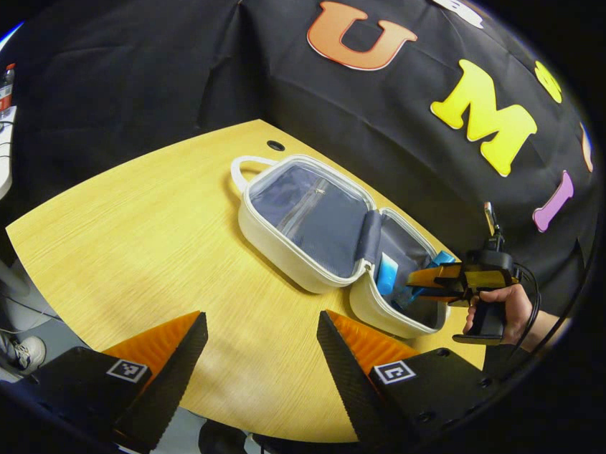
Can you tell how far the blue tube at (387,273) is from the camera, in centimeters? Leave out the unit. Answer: 38.9
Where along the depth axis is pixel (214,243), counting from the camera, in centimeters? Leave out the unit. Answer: 28.3
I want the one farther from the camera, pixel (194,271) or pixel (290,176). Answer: pixel (290,176)
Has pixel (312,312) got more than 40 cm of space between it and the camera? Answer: No.
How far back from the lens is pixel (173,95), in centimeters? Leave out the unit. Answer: 51.3
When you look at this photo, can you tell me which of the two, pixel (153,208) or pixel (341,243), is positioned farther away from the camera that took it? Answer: pixel (341,243)
